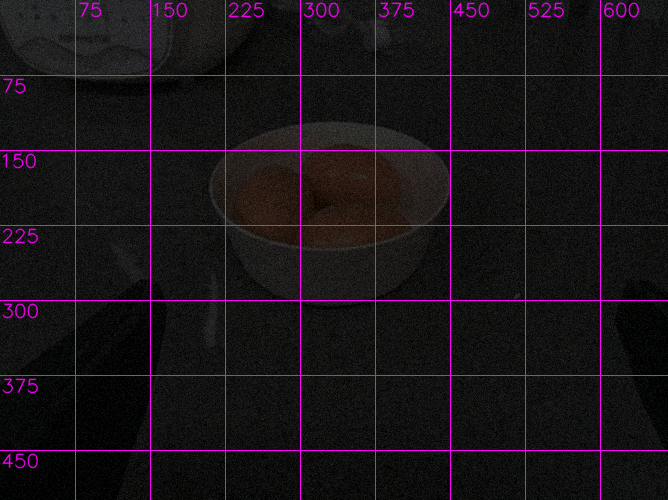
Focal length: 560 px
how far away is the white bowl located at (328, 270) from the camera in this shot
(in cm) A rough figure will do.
24
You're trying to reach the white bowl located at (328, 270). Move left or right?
left
